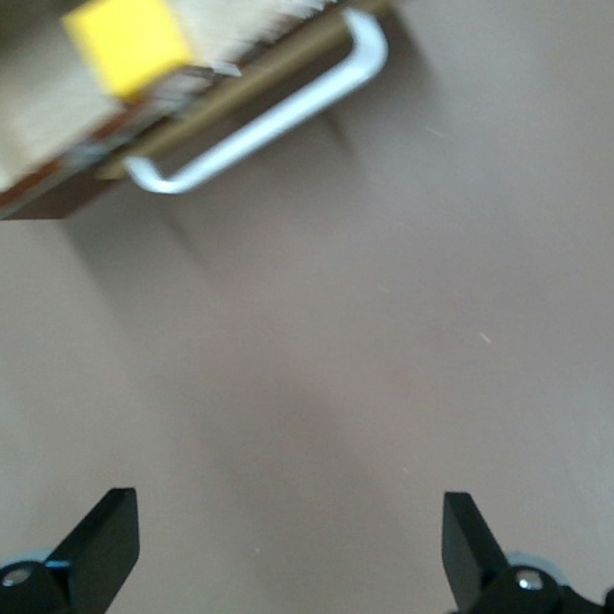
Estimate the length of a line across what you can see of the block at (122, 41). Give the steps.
Physical size ≈ 5.5 cm
Endpoints: (89, 61), (172, 13)
Size in the image = √((172 - 89)² + (61 - 13)²) = 96 px
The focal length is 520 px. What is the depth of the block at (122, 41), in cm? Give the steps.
Distance = focal length × physical size / size in the image = 520 × 5.5 / 96 = 29.8 cm
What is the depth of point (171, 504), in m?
0.526
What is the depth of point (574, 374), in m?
0.481
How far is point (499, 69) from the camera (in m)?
0.449
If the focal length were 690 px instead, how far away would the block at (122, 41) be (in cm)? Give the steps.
Distance = focal length × physical size / size in the image = 690 × 5.5 / 96 = 39.5 cm
